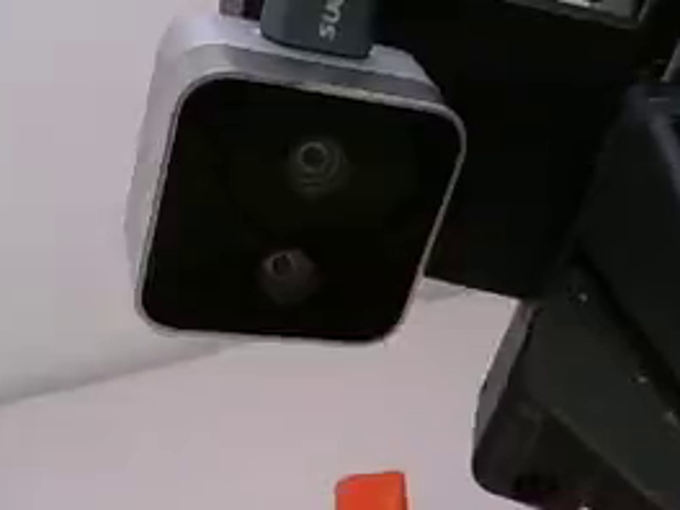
1. in the picture how much farther away the spot at (68,55) is than the spot at (624,78)
A rough figure will do. Tell me briefly.
Something like 69cm.
2. What distance is there between the spot at (379,454) and the spot at (624,78)? A rough figure will do. Answer in a sentence.
The distance is about 65cm.
3. Which of the spot at (379,454) and the spot at (24,369) is at the greater distance from the camera? Tell me briefly.
Probably the spot at (24,369).
4. The spot at (467,382) or the spot at (547,227): which one is farther away from the camera? Answer in a sentence.
The spot at (467,382) is farther.
5. How far off is the spot at (3,217) from whoever took this picture? A rough figure will do. Tell me briefly.
Somewhere near 90cm.
